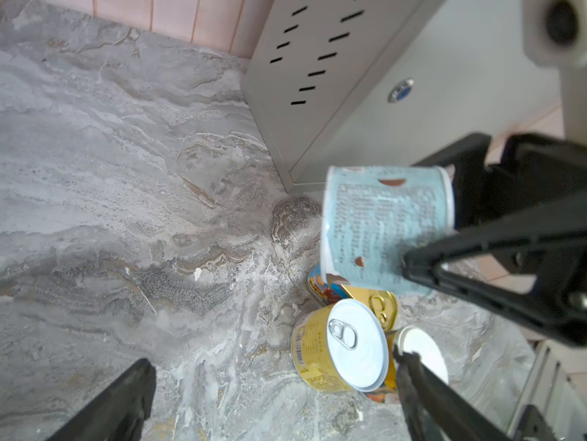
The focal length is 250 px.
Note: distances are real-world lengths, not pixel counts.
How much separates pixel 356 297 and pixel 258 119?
0.29 m

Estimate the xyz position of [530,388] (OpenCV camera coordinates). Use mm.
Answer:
(427, 284, 475)

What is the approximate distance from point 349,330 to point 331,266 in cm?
12.2

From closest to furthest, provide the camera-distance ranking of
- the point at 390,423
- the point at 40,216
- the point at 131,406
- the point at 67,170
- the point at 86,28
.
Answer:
the point at 131,406 < the point at 40,216 < the point at 67,170 < the point at 390,423 < the point at 86,28

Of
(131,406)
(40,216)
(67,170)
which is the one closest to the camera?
(131,406)

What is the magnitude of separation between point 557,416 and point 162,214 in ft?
2.42

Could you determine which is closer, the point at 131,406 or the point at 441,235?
the point at 131,406

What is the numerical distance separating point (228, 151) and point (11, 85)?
225mm

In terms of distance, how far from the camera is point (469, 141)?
17.8cm

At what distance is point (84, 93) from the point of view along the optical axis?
0.27 metres

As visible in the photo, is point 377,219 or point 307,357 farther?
point 307,357

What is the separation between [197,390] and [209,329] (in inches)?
1.81

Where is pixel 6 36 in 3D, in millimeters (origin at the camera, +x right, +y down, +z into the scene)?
(-313, -188, 248)

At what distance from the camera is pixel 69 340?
0.17m

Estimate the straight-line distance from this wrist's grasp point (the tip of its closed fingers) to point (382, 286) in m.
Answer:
0.08

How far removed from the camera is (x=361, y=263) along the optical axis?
14.0cm

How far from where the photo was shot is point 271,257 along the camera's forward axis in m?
0.30

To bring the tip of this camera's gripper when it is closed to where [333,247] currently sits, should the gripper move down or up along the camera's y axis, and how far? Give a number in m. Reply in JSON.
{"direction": "up", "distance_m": 0.039}

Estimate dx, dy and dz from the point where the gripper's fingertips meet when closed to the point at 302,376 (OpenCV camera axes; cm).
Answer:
(1.6, 9.4, 15.6)

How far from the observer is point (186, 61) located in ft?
1.26

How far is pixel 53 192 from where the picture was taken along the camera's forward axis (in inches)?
8.11

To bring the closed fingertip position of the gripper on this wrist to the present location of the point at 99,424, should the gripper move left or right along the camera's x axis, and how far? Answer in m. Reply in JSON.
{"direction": "left", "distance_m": 0.043}

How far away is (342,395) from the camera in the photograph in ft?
0.88

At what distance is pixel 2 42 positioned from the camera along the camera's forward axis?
243mm

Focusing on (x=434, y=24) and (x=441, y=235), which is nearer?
(x=441, y=235)

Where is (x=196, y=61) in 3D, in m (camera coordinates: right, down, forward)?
(-0.160, -0.243, 0.399)

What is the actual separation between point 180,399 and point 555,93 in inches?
30.09
